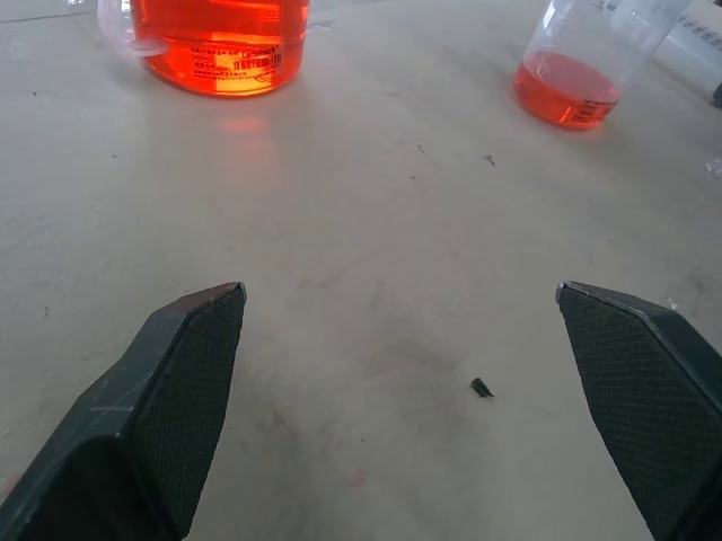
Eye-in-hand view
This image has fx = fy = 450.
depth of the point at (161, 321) 74 mm
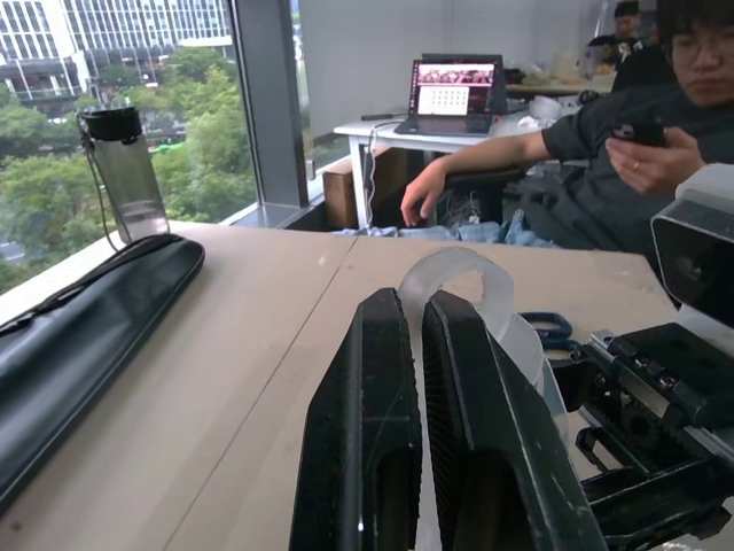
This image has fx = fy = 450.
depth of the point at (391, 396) 63 mm
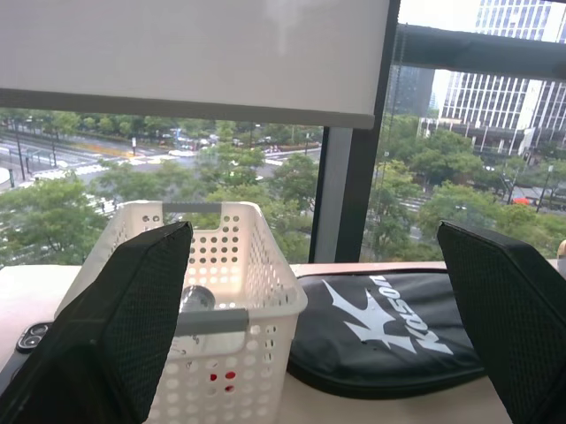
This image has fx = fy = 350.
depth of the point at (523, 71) 882 mm
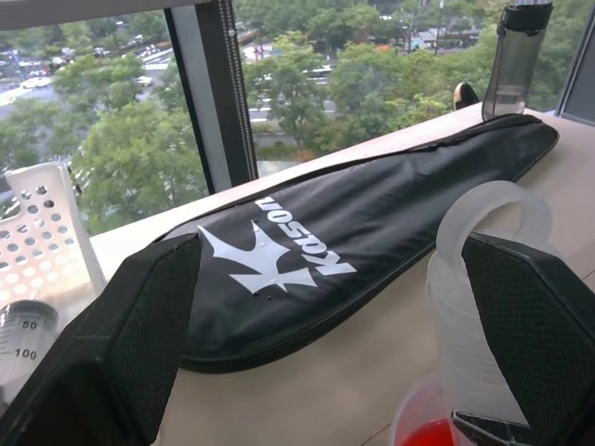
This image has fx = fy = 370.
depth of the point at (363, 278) 338 mm
